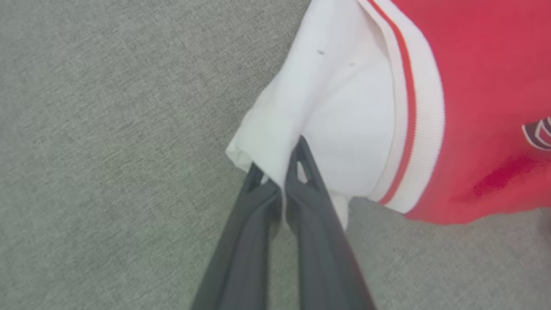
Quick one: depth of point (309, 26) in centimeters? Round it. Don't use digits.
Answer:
thirteen centimetres
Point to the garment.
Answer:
(497, 59)
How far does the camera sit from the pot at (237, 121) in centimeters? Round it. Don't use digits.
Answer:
not visible
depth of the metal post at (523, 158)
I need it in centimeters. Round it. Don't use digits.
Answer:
metal post not found
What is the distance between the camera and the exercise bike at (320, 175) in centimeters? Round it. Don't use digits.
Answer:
not visible
